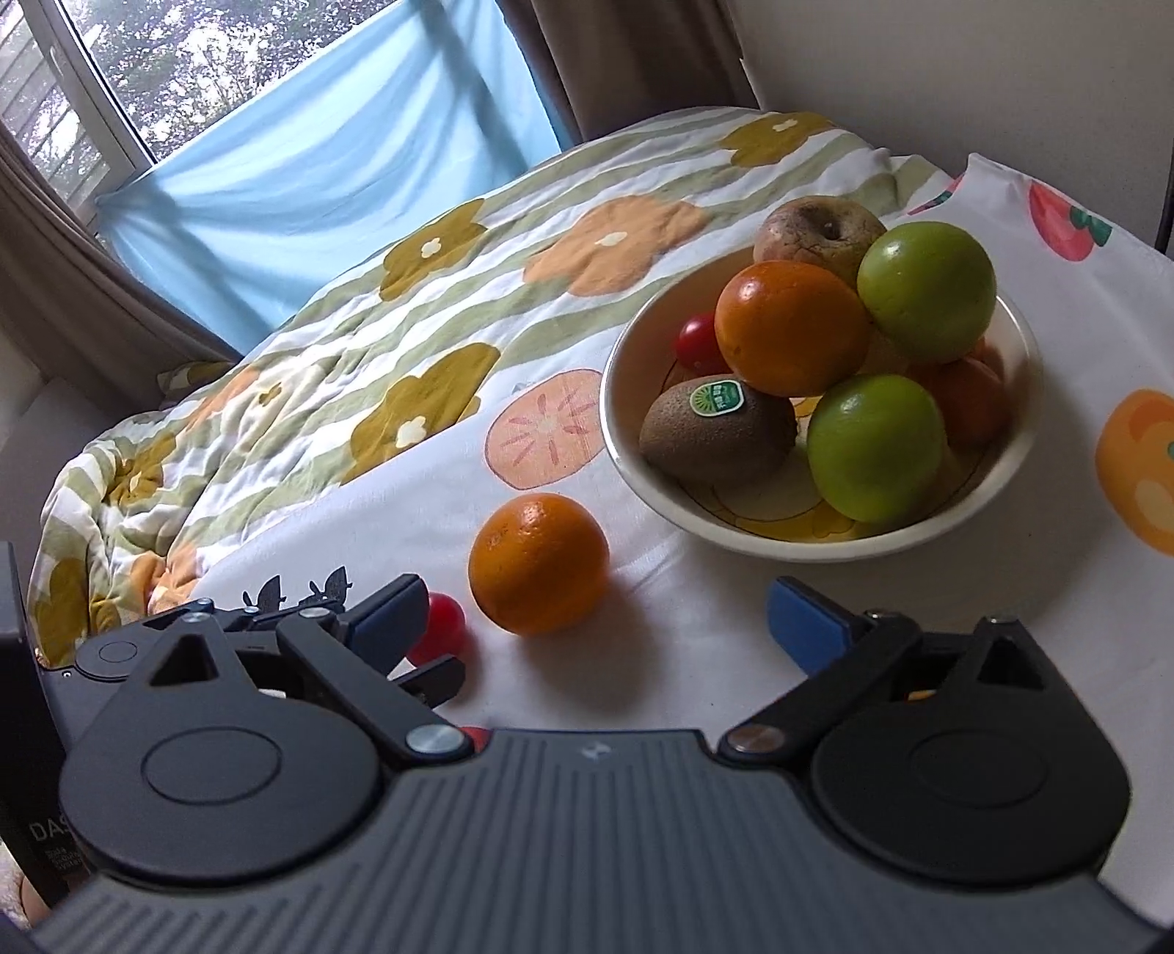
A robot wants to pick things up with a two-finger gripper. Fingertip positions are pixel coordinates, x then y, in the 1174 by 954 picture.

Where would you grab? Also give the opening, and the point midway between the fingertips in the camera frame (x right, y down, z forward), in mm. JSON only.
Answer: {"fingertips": [[482, 644], [618, 512]], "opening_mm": 80, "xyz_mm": [-18, 53, 222]}

